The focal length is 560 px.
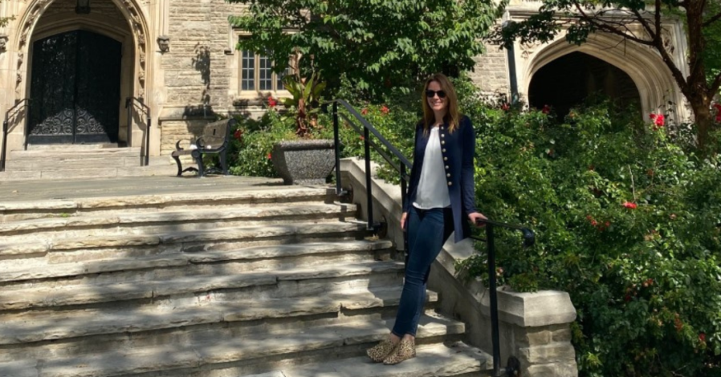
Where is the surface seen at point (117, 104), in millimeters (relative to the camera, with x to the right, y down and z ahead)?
(-6474, -2235, 14764)

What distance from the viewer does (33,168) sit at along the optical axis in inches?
461

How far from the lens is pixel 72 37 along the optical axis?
14.6 meters

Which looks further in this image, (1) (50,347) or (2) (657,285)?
(2) (657,285)

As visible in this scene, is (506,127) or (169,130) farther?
(169,130)

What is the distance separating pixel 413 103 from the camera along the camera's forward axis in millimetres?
10442

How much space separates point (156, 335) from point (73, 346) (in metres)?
0.48

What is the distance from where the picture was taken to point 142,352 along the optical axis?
339 cm

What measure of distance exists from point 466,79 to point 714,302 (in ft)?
26.9

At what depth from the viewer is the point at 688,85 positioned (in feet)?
25.8

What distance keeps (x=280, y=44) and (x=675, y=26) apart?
11.8 m

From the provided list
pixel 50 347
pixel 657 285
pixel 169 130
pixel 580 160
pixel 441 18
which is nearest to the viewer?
pixel 50 347

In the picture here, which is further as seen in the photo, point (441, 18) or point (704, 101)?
point (441, 18)

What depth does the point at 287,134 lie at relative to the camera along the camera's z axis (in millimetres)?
8842

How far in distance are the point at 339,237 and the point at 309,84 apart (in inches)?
226

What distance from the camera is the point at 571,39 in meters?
8.68

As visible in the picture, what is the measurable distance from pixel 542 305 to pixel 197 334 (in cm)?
219

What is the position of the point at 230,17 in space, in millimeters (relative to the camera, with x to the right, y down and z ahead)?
(-2541, -3356, 10906)

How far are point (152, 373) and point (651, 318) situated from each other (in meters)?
3.22

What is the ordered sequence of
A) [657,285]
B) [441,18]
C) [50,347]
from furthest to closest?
[441,18]
[657,285]
[50,347]

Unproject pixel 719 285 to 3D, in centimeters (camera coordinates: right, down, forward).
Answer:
(248, 67, 388)

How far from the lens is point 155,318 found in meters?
3.58

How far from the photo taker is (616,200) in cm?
498
